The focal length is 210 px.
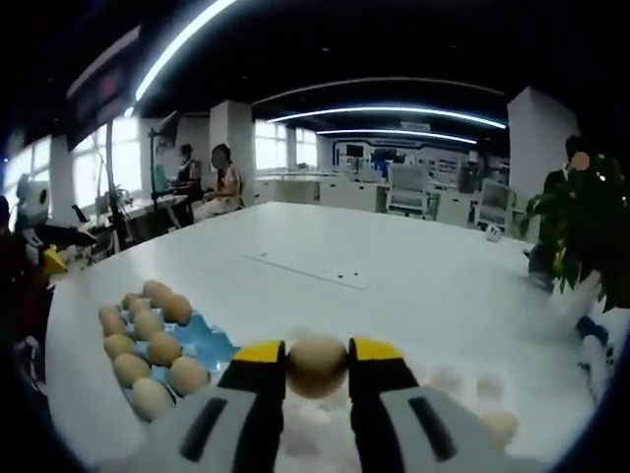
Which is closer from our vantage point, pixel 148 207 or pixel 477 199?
pixel 148 207

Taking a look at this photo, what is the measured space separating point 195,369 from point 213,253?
0.386 meters

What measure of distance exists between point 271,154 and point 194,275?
5.762m

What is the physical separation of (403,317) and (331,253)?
24.6 centimetres

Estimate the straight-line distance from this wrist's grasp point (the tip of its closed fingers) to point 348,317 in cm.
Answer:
15.8

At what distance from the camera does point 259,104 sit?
12.925 feet

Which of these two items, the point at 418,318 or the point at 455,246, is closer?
the point at 418,318

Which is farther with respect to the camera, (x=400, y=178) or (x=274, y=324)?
(x=400, y=178)

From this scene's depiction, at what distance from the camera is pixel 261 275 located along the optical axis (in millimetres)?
384

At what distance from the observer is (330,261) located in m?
0.441

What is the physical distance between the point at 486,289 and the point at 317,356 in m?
0.398

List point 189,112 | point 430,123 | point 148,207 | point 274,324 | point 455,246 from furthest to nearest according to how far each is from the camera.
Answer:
1. point 430,123
2. point 189,112
3. point 148,207
4. point 455,246
5. point 274,324

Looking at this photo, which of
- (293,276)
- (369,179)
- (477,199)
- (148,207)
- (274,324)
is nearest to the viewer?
(274,324)

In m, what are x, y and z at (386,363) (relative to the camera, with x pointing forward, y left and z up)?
(0.073, -0.029, -0.050)

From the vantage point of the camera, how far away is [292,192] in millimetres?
3357

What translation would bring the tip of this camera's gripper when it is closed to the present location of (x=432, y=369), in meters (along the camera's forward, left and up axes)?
(0.047, -0.118, -0.085)

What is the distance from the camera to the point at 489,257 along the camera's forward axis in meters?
0.435

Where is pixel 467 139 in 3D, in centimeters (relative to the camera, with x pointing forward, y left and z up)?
(426.8, -435.0, 304.5)

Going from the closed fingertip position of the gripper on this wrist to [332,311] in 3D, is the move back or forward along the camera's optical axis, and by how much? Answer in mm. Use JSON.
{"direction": "forward", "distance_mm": 160}

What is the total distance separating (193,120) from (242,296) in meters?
5.097

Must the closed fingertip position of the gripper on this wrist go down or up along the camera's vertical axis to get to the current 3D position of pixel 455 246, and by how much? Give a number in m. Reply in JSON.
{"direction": "up", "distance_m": 0.047}

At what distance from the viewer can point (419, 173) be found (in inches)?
79.43

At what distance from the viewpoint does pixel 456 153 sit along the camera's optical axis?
4746 millimetres

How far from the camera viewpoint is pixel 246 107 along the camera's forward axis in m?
3.602

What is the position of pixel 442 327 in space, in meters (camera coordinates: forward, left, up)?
(0.236, -0.176, -0.118)

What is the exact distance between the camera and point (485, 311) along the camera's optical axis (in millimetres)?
246

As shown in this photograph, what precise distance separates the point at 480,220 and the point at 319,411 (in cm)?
254.4
